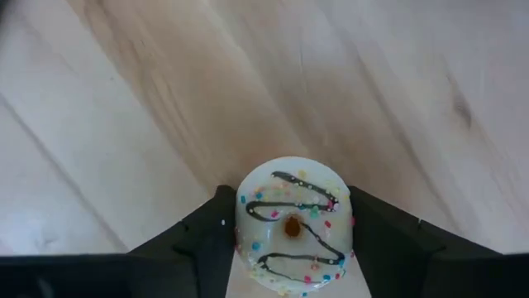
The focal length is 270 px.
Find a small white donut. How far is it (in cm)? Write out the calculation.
Position in the image: (294, 225)
Edges: (236, 225), (351, 225)
Size in the image = 351 − 236 = 115 px
Physical size ≈ 3.7 cm
Depth = focal length × physical size / size in the image = 270 × 3.7 / 115 = 8.7 cm
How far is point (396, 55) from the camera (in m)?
0.087
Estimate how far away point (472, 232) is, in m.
0.098
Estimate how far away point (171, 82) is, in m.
0.089
